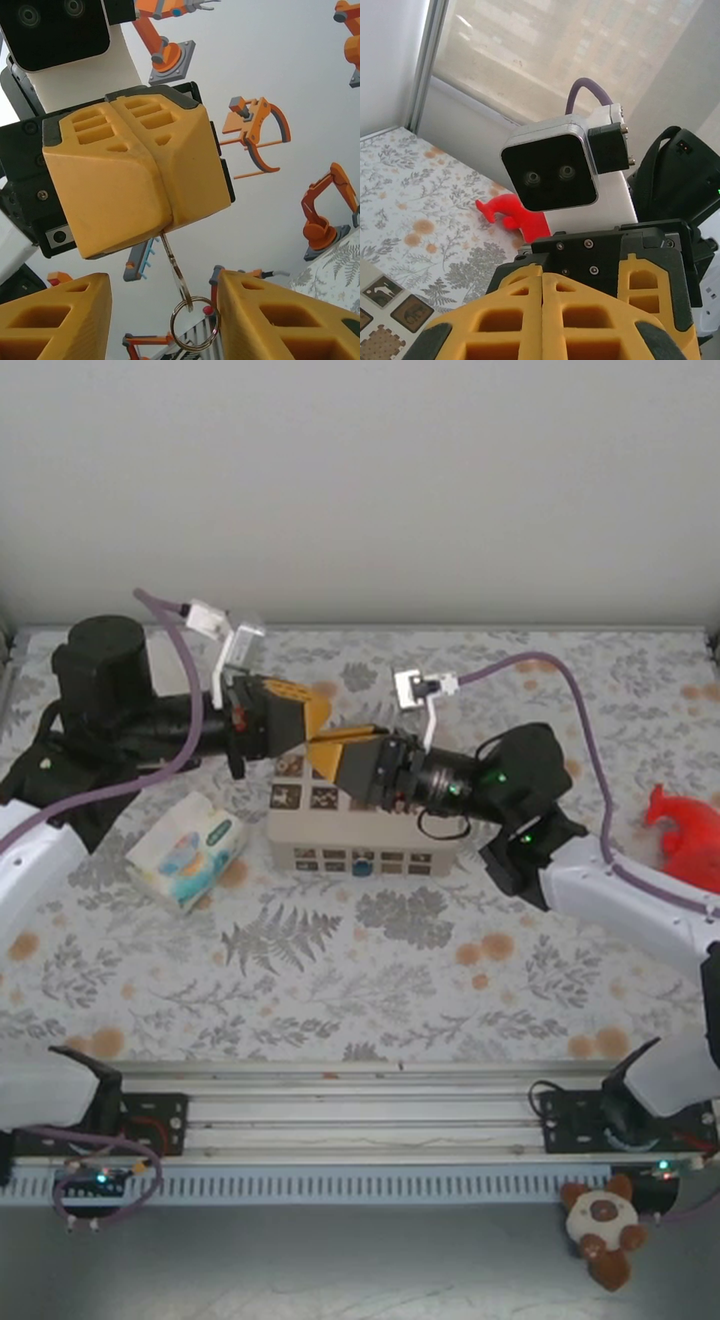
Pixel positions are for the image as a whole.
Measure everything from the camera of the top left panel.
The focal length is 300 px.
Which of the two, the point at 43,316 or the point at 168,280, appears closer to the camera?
the point at 43,316

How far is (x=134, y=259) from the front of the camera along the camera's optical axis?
27.76 inches

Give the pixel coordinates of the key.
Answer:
(172, 264)

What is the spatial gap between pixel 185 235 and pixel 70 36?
0.605m

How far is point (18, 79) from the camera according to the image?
20.2 centimetres

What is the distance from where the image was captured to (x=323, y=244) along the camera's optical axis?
2.304 ft

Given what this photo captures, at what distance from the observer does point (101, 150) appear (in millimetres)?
74

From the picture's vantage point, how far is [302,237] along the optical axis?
0.699 meters

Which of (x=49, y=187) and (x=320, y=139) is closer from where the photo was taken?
(x=49, y=187)

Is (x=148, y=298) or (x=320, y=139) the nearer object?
(x=320, y=139)

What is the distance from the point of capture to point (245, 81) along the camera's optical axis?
631mm

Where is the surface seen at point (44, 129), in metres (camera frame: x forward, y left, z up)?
(0.097, 0.046, 0.017)

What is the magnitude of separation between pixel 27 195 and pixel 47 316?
73mm

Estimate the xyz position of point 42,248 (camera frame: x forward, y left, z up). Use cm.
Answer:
(14.1, 6.7, -3.4)

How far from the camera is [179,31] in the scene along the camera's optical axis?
2.005 ft

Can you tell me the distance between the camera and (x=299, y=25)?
0.609m

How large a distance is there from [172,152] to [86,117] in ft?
0.163

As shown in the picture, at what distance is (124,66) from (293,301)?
0.121 m
